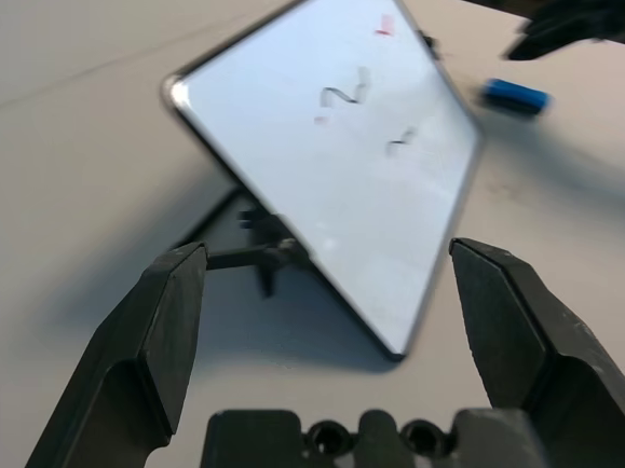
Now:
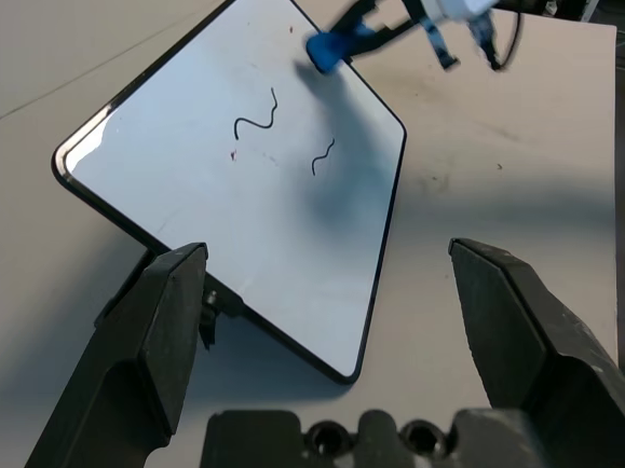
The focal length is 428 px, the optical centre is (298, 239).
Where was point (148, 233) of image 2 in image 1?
[236, 171]
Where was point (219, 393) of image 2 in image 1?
[271, 344]
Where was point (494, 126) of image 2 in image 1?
[575, 146]
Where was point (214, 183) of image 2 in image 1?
[299, 141]
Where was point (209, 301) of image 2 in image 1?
[284, 246]
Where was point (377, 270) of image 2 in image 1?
[438, 260]
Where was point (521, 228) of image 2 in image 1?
[594, 246]
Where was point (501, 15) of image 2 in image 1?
[594, 42]
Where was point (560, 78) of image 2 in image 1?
out of view
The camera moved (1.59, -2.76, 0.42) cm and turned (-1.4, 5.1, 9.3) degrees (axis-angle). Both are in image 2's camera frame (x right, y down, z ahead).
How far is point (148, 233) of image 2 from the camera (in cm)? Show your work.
In image 1: (236, 171)
Lens distortion: small
Without the rotation = (236, 171) rotated by (1.4, -5.1, -9.3) degrees = (185, 173)
Parallax in y = 173 - 233 = -60 px
Pixels from centre = 173 - 239 = -66 px
Depth = (focal length × move down - pixels from centre × move ahead) / parallax = (428 × (-2.76) - (-66) × 0.42) / (-60) = (-1181.28 - (-27.72)) / (-60) = -1153.56 / (-60) = 19.2 cm
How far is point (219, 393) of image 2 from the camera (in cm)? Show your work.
In image 1: (271, 344)
Lens distortion: small
Without the rotation = (271, 344) rotated by (1.4, -5.1, -9.3) degrees = (249, 340)
Parallax in y = 340 - 393 = -53 px
Pixels from centre = 340 - 239 = 101 px
Depth = (focal length × move down - pixels from centre × move ahead) / parallax = (428 × (-2.76) - 101 × 0.42) / (-53) = (-1181.28 - 42.42) / (-53) = -1223.7 / (-53) = 23.1 cm
